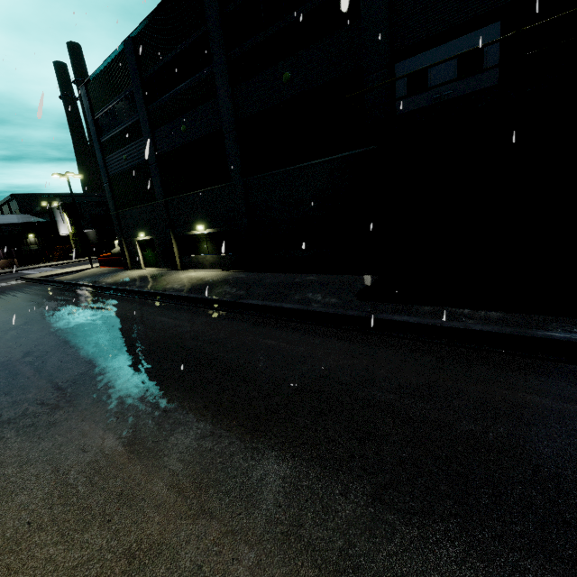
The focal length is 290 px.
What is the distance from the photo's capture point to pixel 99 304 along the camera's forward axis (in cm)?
1383

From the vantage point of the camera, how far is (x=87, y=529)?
302cm

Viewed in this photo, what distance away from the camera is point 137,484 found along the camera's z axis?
11.5 ft

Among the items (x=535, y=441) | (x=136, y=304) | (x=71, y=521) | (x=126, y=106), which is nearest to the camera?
(x=71, y=521)

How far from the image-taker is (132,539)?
2.87 meters

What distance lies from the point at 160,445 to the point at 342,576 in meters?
2.84

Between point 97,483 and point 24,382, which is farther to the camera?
point 24,382

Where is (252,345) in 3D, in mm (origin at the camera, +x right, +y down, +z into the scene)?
(-875, 1406, 7086)

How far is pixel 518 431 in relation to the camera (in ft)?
11.9

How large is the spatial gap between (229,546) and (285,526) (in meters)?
0.54

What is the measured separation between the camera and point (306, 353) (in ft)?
20.8

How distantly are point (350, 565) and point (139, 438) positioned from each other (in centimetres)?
331

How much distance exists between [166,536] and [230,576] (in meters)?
0.81

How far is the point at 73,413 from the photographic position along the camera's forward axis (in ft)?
16.9

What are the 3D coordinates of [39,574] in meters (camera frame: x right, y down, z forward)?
(-2.30, 2.64, 2.66)

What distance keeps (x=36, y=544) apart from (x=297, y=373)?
3916 mm

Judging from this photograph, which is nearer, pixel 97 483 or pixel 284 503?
pixel 284 503

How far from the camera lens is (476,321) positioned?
738 cm

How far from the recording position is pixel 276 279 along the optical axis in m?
14.0

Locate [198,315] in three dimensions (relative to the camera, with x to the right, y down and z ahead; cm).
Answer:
(-313, 96, 1005)

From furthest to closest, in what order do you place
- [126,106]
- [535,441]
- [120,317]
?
1. [126,106]
2. [120,317]
3. [535,441]

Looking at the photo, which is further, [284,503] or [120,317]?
[120,317]

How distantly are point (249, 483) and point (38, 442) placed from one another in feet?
11.9
